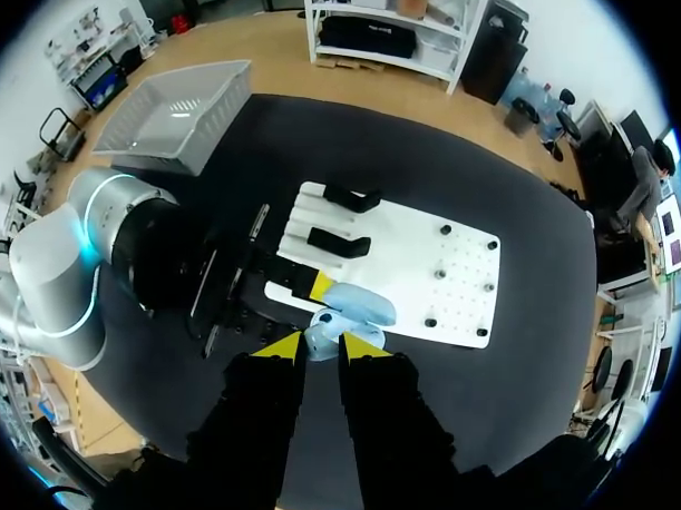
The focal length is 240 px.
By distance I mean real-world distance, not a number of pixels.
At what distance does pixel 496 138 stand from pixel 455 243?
1.64 meters

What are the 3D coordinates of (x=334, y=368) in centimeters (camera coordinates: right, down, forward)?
(-0.6, 13.1, 25.2)

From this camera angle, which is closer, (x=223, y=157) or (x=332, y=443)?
(x=332, y=443)

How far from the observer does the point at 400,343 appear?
0.853 ft

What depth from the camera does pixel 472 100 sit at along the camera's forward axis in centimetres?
138.9

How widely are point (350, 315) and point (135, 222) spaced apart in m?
0.14

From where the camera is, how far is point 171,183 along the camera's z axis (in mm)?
306

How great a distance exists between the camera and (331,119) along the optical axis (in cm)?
34.3

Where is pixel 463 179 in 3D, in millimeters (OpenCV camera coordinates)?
(192, -116, 320)

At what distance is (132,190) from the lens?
0.15m

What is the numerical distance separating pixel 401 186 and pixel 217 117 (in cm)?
30.8

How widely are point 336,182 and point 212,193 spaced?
182 mm

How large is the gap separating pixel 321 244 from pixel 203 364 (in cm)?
21.8

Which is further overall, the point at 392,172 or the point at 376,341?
the point at 392,172

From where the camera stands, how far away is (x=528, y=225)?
12.08 inches

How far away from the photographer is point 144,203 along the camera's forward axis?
10.1 cm

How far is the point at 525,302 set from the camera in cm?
27.5

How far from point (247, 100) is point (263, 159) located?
0.17 metres

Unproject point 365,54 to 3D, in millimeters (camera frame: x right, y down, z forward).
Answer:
(205, -1516, 1294)

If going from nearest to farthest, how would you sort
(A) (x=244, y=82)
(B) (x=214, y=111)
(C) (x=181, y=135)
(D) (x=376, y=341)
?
(D) (x=376, y=341)
(B) (x=214, y=111)
(A) (x=244, y=82)
(C) (x=181, y=135)

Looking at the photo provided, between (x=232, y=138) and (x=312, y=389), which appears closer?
(x=312, y=389)

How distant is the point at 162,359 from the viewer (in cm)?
23.7

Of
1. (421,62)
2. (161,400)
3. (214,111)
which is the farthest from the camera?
(421,62)
